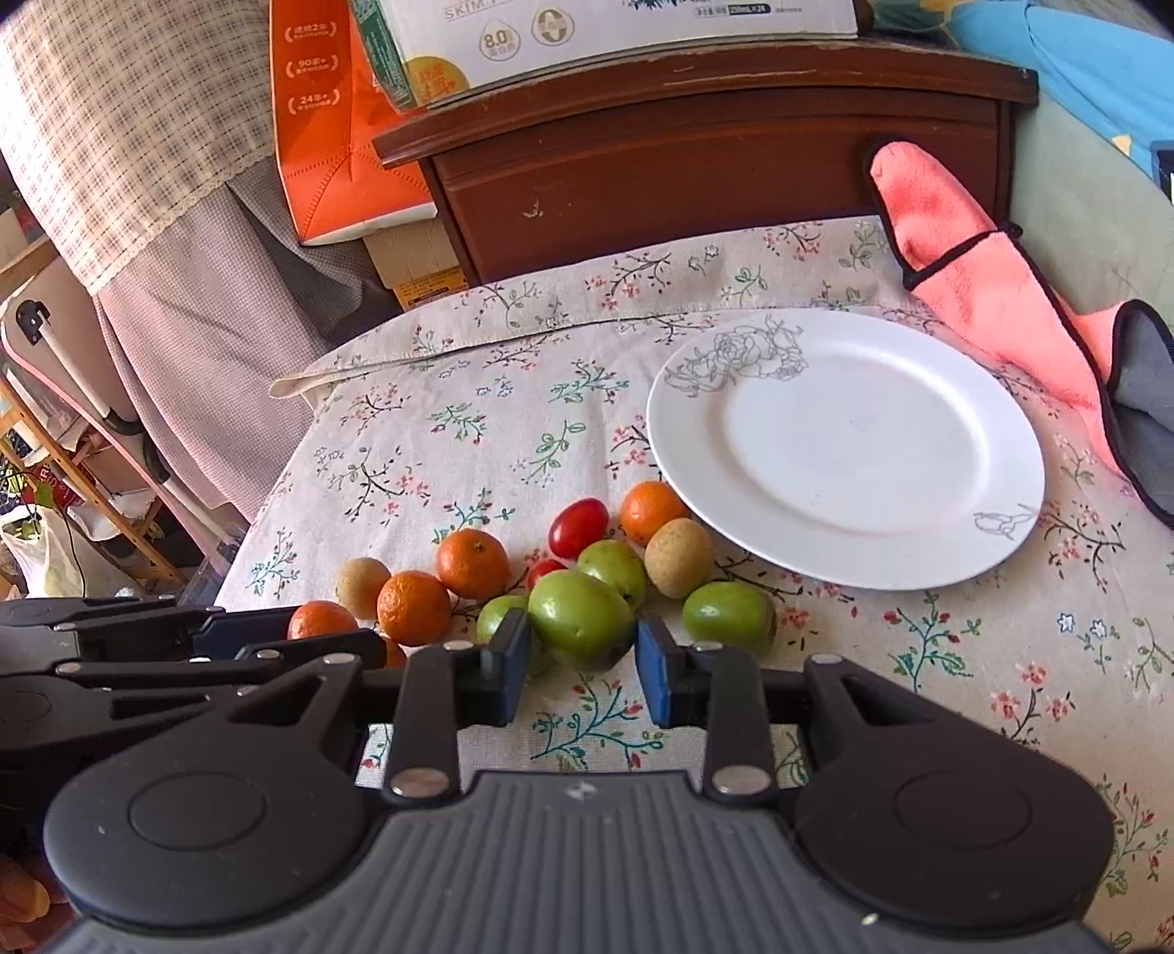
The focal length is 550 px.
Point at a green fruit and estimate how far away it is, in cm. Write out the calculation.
Location: (609, 561)
Opposite edges: (588, 546), (647, 589)
Apparent size = sqrt((647 - 588)^2 + (589 - 546)^2) = 73 px
True size ≈ 2.9 cm
Distance from the camera = focal length * true size / apparent size = 550 * 2.9 / 73 = 21.8 cm
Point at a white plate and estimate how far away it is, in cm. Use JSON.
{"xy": [845, 445], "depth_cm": 23.9}
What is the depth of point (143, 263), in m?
0.399
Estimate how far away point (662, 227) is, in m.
0.362
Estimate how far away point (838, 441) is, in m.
0.242
